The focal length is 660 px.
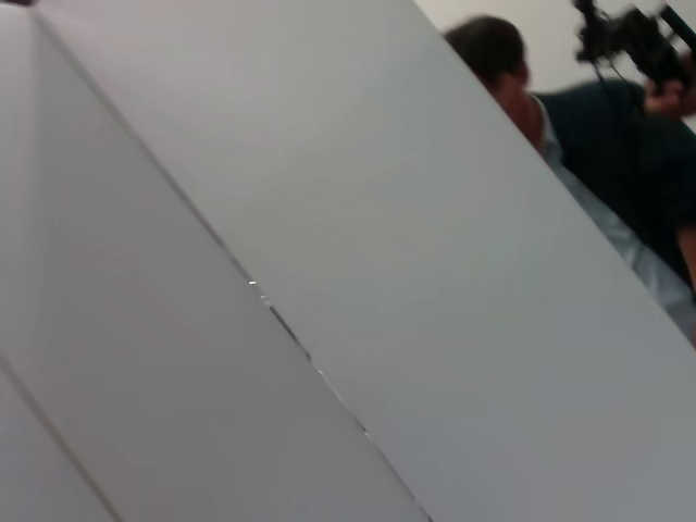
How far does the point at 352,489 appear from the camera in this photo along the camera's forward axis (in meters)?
0.80

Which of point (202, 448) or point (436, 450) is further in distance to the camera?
point (436, 450)

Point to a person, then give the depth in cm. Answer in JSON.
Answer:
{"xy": [587, 131], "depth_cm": 140.6}

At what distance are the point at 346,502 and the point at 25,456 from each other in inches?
14.67

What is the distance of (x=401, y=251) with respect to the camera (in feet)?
2.75

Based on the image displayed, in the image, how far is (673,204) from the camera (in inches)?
53.26

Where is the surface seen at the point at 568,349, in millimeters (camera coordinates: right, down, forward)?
(269, 102, 789)

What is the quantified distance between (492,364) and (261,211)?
0.36 metres

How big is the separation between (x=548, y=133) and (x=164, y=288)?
3.247 feet

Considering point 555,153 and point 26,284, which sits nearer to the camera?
point 26,284

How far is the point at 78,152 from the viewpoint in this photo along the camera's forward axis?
0.79 m

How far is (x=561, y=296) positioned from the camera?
77.9cm

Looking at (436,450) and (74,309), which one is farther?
(436,450)

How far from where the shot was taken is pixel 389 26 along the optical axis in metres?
0.79

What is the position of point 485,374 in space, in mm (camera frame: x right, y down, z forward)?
(181, 139, 831)

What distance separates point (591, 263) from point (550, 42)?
1.25 metres

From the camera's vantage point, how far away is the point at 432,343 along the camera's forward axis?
84.7cm

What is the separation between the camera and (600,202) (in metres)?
1.45
